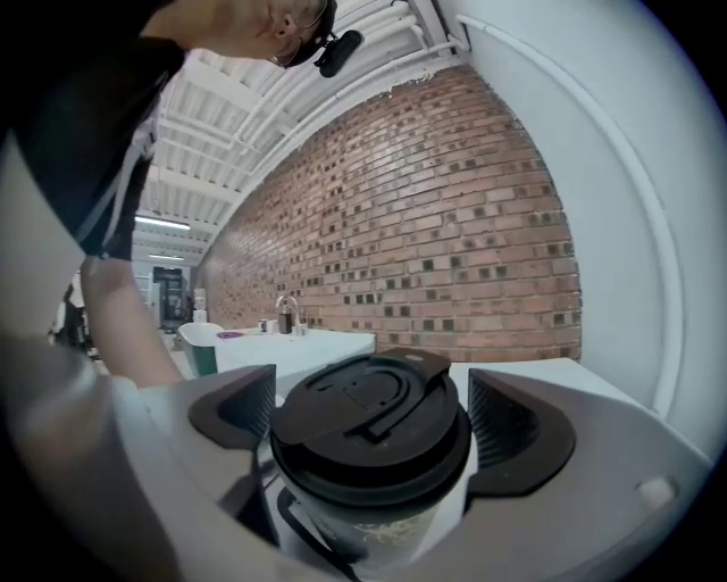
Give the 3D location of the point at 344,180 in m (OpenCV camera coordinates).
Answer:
(-0.143, -0.639, 0.937)

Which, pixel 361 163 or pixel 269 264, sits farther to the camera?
pixel 269 264

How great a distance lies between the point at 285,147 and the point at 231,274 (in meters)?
1.764

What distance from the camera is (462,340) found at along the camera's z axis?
1.915ft

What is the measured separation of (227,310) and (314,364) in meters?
2.408

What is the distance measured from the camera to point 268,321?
112.9 cm

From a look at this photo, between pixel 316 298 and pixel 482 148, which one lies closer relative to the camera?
pixel 482 148

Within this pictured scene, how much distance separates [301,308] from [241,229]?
1716 millimetres

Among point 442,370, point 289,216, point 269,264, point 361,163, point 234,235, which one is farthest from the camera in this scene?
point 234,235

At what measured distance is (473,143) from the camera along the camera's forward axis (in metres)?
0.563

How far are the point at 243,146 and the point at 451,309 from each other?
2371 mm

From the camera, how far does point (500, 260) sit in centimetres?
52.8

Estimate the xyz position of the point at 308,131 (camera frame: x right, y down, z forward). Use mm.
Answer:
(-543, -1401, 1195)

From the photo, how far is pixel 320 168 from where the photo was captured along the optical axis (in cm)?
107.1

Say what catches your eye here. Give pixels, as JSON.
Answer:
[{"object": "black lid", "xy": [369, 421]}]

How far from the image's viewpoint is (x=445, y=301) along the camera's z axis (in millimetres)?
627

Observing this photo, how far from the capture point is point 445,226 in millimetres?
636

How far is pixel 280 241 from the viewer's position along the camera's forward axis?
1.282 m
